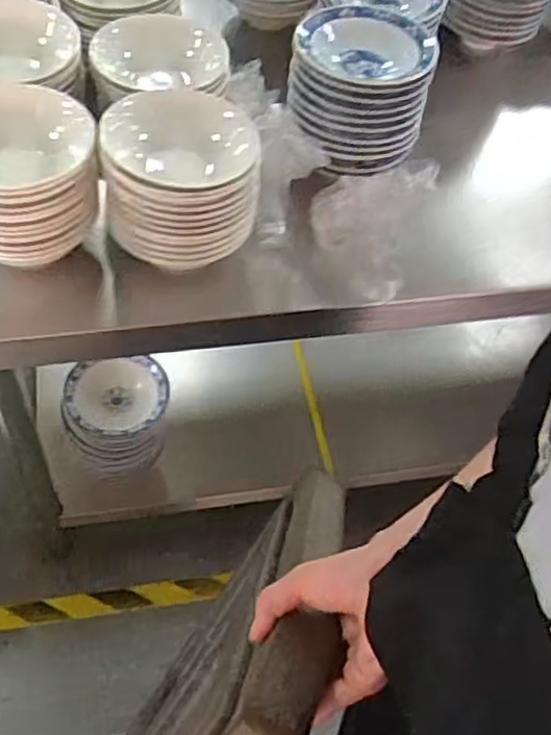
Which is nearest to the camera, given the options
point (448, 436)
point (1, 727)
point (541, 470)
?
point (541, 470)

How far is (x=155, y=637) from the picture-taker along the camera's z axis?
1366 millimetres

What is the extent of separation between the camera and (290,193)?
921mm

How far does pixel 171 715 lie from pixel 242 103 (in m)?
0.705

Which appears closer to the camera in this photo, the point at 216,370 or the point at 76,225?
the point at 76,225

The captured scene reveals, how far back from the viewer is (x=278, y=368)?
4.748 feet

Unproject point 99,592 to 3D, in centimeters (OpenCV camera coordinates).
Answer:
(-35.4, 45.1, 146.2)

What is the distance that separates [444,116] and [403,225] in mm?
483

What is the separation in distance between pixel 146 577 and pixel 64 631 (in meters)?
0.196

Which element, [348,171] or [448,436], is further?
[448,436]

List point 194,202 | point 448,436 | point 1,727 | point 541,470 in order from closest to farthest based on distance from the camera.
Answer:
1. point 541,470
2. point 194,202
3. point 1,727
4. point 448,436

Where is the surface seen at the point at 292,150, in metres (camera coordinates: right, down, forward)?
(0.021, -0.270, 0.881)

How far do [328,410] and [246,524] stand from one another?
0.309 meters

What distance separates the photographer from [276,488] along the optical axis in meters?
1.433

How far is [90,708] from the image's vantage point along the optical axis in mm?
1330

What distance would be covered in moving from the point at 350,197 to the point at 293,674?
59.4 centimetres

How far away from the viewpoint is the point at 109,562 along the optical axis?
147.6cm

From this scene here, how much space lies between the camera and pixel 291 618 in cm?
52.8

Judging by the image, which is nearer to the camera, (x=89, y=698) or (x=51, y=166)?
(x=51, y=166)

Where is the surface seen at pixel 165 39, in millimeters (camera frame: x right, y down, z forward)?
(-143, -428, 902)

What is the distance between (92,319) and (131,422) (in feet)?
1.370

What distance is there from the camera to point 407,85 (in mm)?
867

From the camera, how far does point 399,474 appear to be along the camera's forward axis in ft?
4.922
